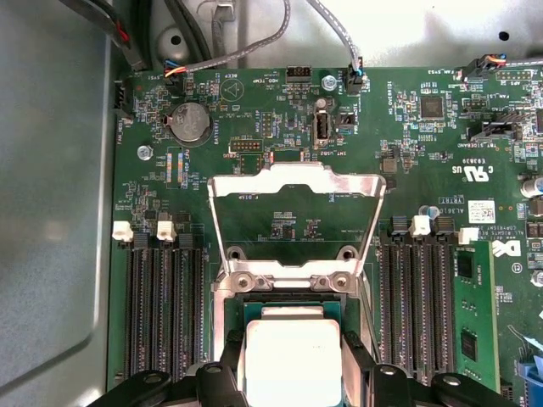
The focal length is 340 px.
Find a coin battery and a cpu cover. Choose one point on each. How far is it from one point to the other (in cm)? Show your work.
Coin battery: at (189, 123), depth ≈ 16.7 cm
Cpu cover: at (293, 179), depth ≈ 16.8 cm
Offset in the image plane ≈ 5.9 cm
Depth offset = 16.8 - 16.7 = 0.1 cm
Distance = √(offset in the image plane² + depth offset²) = √(5.9² + 0.1²) = 5.9 cm
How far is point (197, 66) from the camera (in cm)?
15.6
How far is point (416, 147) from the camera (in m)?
0.17
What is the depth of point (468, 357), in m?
0.14
